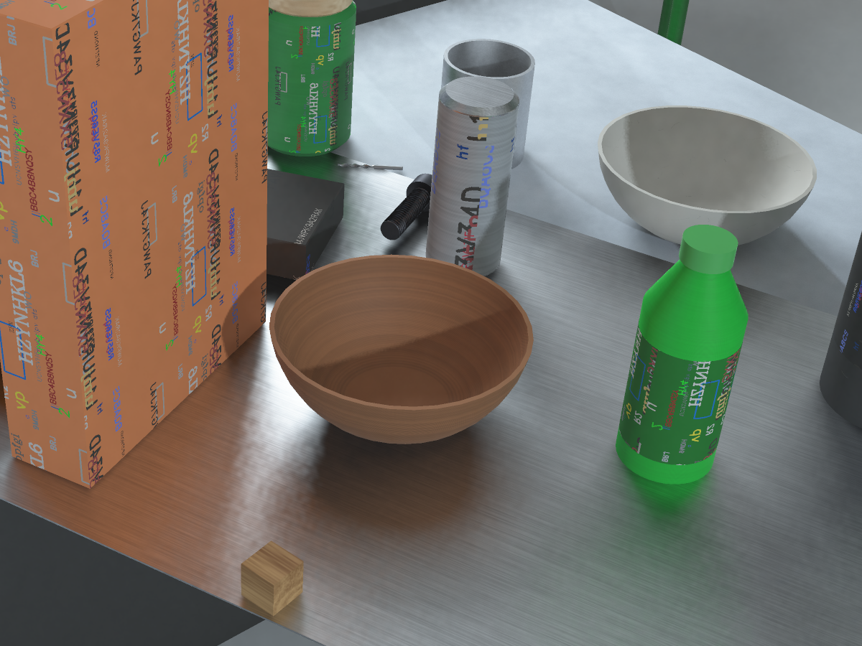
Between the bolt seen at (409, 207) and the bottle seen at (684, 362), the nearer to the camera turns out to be the bottle.
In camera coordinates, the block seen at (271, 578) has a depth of 29 inches.
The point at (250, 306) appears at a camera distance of 37 inches.
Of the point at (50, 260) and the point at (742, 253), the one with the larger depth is the point at (742, 253).
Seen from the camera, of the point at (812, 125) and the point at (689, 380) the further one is the point at (812, 125).
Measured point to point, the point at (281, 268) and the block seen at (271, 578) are 12 inches apart.
